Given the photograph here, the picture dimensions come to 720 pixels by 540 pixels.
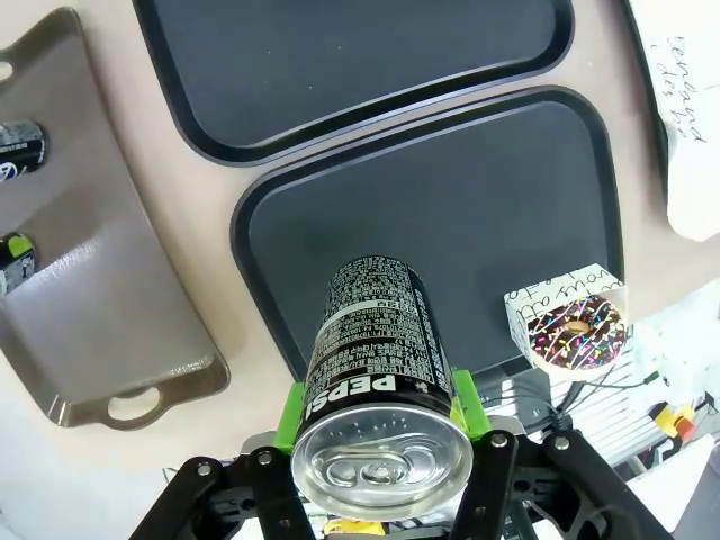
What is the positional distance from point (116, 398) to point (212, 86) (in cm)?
34.7

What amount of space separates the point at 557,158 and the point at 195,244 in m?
0.323

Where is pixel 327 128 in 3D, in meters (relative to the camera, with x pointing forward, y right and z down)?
(0.301, -0.025, -0.114)

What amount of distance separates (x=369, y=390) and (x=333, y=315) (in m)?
0.056

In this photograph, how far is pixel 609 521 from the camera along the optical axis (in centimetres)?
6.4

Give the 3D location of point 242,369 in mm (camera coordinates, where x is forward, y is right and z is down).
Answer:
(384, -115, 92)

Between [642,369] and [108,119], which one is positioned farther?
[642,369]

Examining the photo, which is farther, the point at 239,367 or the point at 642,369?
the point at 642,369

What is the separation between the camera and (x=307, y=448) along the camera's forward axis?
10.4cm

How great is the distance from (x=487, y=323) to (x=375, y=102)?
22.5cm

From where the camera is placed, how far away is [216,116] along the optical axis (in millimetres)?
292

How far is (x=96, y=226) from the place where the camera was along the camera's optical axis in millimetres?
318

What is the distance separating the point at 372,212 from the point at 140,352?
0.272 meters

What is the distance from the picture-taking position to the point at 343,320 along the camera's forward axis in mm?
148

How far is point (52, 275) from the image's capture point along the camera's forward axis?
33.3 centimetres

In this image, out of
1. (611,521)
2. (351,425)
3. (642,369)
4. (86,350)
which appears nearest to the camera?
(611,521)

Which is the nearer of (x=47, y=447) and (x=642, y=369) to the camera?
(x=47, y=447)

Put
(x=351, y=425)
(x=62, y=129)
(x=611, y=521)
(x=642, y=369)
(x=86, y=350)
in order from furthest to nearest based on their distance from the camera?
(x=642, y=369)
(x=86, y=350)
(x=62, y=129)
(x=351, y=425)
(x=611, y=521)

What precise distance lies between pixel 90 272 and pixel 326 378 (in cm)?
33.2

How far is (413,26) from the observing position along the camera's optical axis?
0.272 m

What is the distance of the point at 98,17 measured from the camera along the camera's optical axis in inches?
9.77

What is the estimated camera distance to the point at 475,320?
374 millimetres

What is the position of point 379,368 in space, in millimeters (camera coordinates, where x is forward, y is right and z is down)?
(115, 6, 26)
